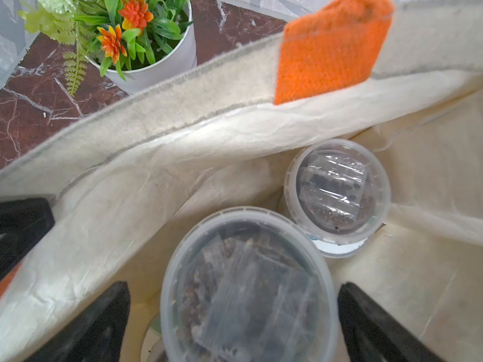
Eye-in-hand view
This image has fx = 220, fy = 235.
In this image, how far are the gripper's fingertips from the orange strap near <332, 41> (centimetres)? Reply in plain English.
Straight-line range from the fingertips to the orange strap near <332, 41>: 9.8 centimetres.
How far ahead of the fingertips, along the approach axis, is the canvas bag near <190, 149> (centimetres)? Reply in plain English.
The approach depth from the fingertips to the canvas bag near <190, 149> is about 4.4 centimetres.
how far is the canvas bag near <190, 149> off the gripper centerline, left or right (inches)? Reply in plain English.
Measured sideways from the fingers, the position of the canvas bag near <190, 149> is 0.9 inches left.
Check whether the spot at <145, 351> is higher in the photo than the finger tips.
Nope.
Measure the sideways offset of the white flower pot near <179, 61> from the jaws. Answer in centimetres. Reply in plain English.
I need to move sideways to line up with the white flower pot near <179, 61>, and the move is 6.1 centimetres left.
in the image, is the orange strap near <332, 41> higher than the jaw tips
Yep.
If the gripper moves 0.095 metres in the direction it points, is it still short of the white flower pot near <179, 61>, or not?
yep
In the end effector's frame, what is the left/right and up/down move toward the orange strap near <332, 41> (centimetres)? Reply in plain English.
In the gripper's own frame, pointing the fingers straight at the orange strap near <332, 41> calls for a shift of 3.4 centimetres right and 8.9 centimetres up.
